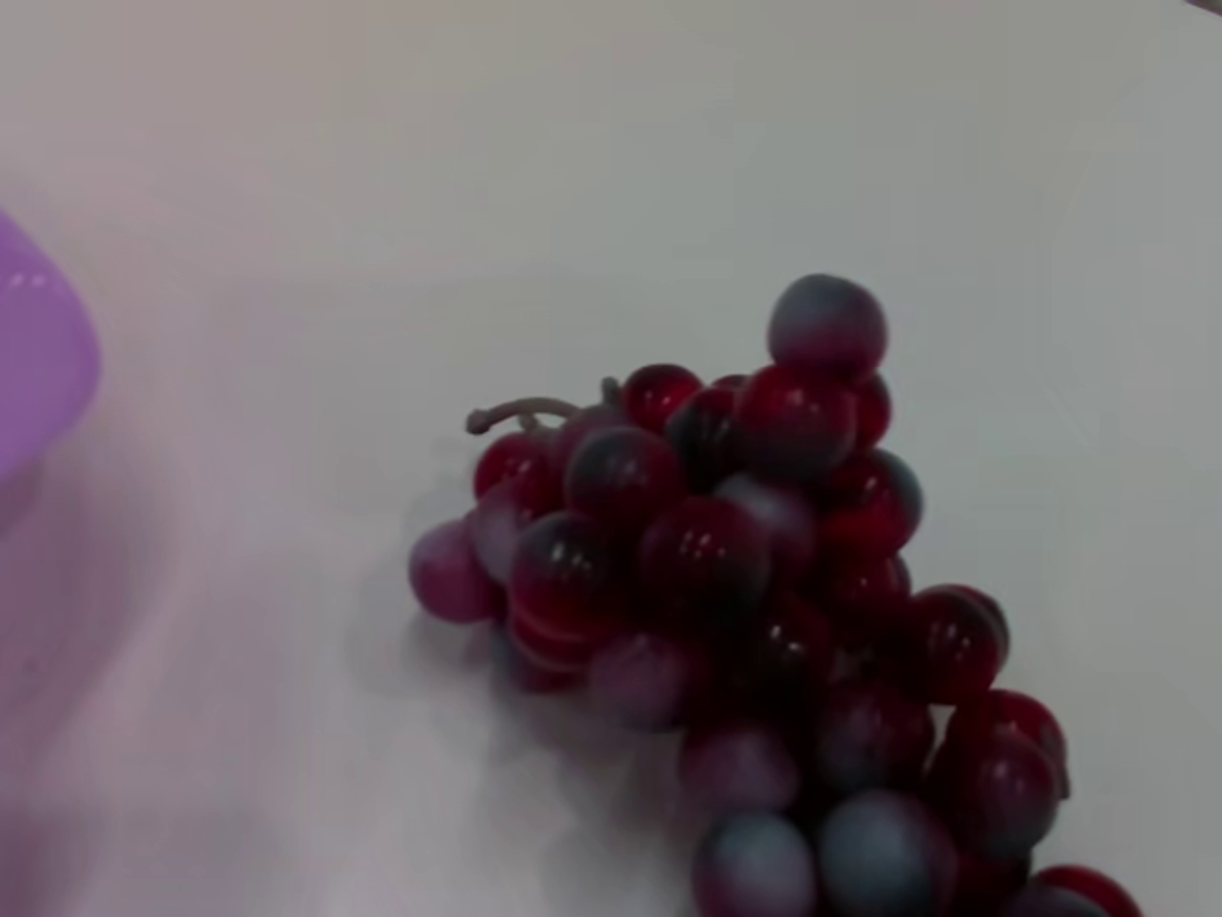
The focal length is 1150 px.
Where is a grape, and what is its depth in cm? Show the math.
Position in the image: (829, 325)
Edge pixels: (774, 313), (886, 338)
Span in pixels = √((886 − 774)² + (338 − 313)²) = 115 px
Actual span ≈ 1.8 cm
Depth = focal length × actual span ÷ span in pixels = 1150 × 1.8 ÷ 115 = 18.0 cm
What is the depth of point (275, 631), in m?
0.22
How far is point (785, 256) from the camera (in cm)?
30.6
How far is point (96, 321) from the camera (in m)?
0.26
